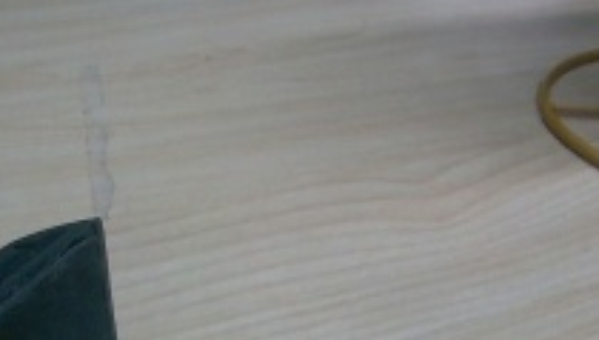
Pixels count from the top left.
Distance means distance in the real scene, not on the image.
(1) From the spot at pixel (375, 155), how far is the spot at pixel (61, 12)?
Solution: About 10.9 inches
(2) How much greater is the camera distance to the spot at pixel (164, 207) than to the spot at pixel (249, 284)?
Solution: About 1.5 inches
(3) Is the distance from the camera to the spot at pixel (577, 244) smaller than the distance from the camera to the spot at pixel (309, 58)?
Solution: Yes
